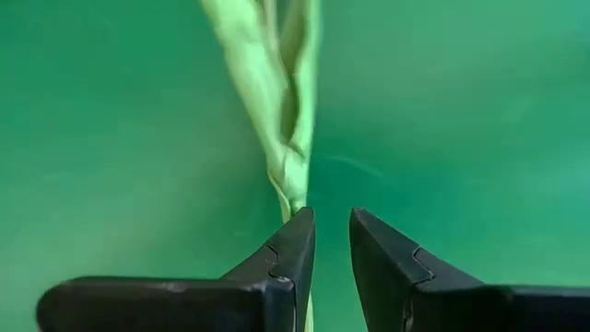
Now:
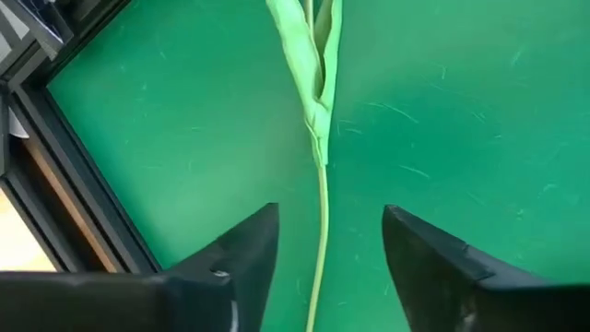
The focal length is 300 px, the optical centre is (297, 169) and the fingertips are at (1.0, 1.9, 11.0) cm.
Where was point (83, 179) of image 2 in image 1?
out of view
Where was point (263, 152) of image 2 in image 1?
[176, 204]
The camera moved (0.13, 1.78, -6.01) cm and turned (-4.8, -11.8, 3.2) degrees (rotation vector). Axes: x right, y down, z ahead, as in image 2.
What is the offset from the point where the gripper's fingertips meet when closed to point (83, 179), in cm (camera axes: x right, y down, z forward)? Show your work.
Match in image 1: out of view, so can't triangulate
Depth ≈ 22.5 cm
Right of the camera ≈ -16.3 cm
Down from the camera ≈ 0.8 cm
Offset = (right, down, depth) - fingertips = (-16.3, 0.8, 22.5) - (1.0, 1.9, 11.0) = (-17.3, -1.1, 11.5) cm
Would closing now pinch that exact spot? no
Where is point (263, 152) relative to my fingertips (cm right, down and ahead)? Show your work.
Match in image 1: (176, 204)
Lens distortion: small
Without the rotation = (176, 204) rotated by (4.8, 11.8, -3.2) degrees = (245, 182)
Disparity in y = 182 - 152 = 30 px
Pixels from centre = 182 - 169 = 13 px
Depth = (focal length × move down - pixels from centre × move ahead) / disparity = (300 × 1.78 - 13 × (-6.01)) / 30 = (534 - (-78.13)) / 30 = 612.13 / 30 = 20.4 cm
Right of the camera = (x - centre x) × depth / focal length = (263 - 297) × 20.4 / 300 = -2.3 cm
Down from the camera = (y - centre y) × depth / focal length = (152 - 169) × 20.4 / 300 = -1.2 cm
Offset = (right, down, depth) - fingertips = (-2.3, -1.2, 20.4) - (1.0, 1.9, 11.0) = (-3.3, -3.1, 9.4) cm
Would closing now pinch that exact spot? no
